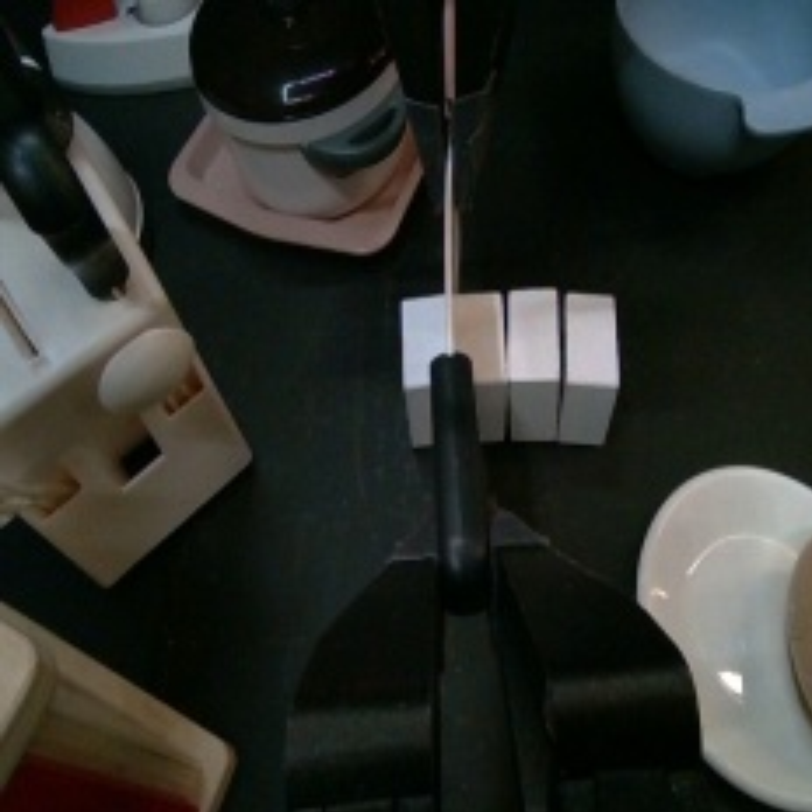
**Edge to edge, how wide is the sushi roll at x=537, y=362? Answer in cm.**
Approx. 1.8cm.

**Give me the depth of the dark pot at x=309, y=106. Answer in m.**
Approx. 0.227m.

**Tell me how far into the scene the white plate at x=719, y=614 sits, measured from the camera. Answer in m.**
Approx. 0.188m.

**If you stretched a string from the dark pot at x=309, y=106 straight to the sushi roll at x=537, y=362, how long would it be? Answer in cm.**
Approx. 12.6cm.

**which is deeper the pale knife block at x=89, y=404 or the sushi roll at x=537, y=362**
The sushi roll.

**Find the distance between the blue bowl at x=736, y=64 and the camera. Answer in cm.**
Approx. 29.9cm.

